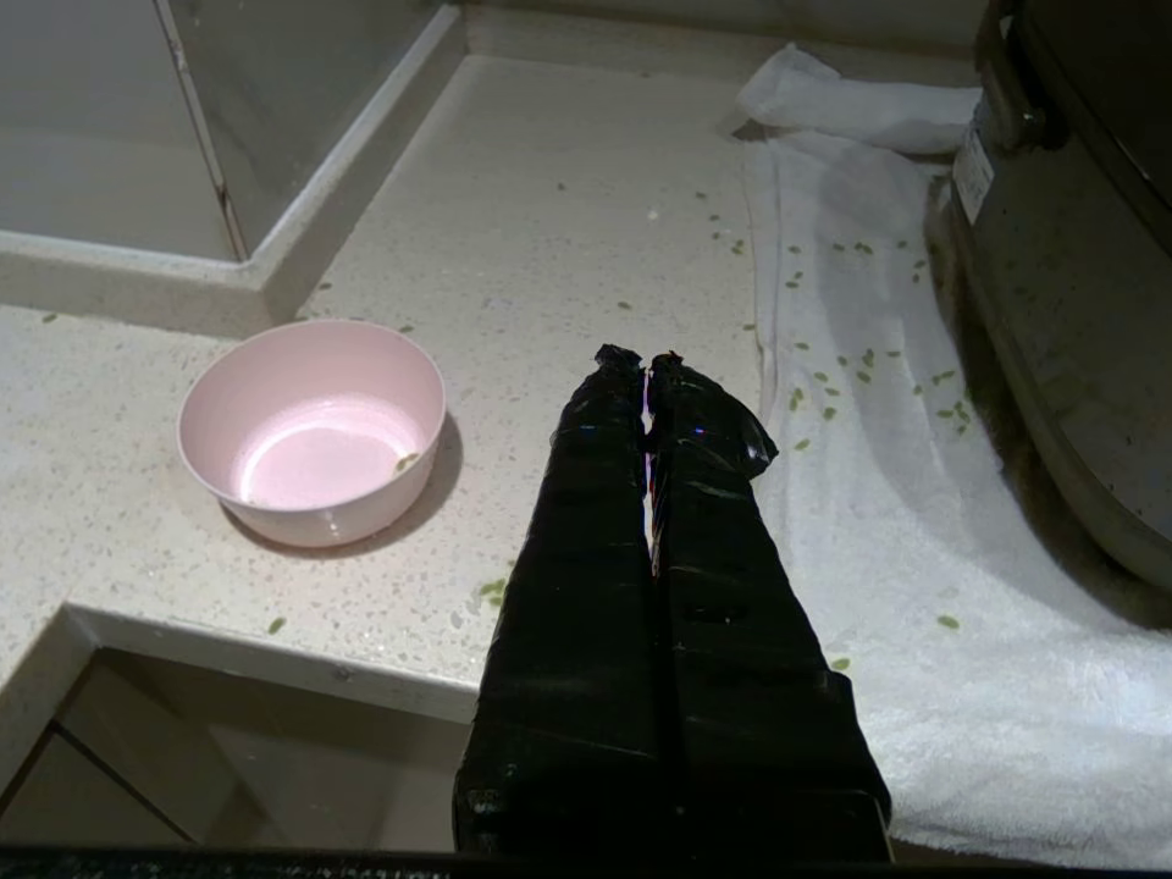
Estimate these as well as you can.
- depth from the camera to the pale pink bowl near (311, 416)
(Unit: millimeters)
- The pale pink bowl near (311, 416) sits 417mm from the camera.
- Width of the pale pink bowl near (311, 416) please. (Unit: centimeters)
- Side to side, the width of the pale pink bowl near (311, 416) is about 11.7cm.
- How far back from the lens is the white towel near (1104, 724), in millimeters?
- The z-distance from the camera to the white towel near (1104, 724) is 329mm.
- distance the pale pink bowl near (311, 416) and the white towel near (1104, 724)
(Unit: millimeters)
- The distance of the pale pink bowl near (311, 416) from the white towel near (1104, 724) is about 387mm.
